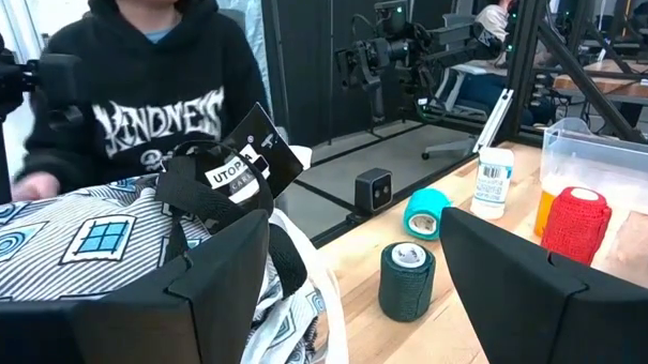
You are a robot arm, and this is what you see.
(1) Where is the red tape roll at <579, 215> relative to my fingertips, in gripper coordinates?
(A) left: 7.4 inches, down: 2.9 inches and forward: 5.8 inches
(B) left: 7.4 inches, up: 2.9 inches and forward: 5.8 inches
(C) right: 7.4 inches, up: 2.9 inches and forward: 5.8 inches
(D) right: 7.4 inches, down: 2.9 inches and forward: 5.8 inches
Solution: (D) right: 7.4 inches, down: 2.9 inches and forward: 5.8 inches
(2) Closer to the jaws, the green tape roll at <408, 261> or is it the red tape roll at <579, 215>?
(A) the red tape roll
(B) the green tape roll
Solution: (B) the green tape roll
